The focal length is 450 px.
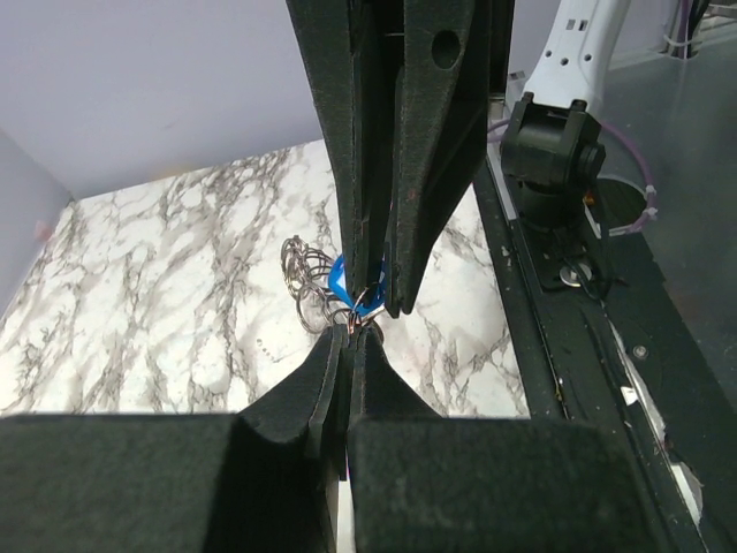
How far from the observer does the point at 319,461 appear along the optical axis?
7.5cm

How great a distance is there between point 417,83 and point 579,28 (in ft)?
1.108

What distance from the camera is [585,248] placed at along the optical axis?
0.479 metres

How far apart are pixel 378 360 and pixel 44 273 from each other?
31.17 inches

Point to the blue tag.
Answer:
(337, 277)

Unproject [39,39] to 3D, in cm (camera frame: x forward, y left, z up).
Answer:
(63.2, 47.0, 34.2)

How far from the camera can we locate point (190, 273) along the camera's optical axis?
0.619m

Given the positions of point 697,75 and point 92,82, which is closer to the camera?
point 697,75

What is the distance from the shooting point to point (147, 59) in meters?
0.656

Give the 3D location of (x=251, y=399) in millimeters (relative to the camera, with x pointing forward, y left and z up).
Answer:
(476, 128, -124)

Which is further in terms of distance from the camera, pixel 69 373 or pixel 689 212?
pixel 69 373

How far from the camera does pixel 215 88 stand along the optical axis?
2.272 feet

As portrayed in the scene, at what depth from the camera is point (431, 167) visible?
5.37 inches

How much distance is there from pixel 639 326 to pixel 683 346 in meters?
0.037

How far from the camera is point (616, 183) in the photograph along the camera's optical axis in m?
0.526

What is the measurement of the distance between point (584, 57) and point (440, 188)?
1.006 ft

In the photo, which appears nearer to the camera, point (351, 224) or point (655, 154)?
point (351, 224)

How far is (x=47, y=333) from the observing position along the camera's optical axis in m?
0.621
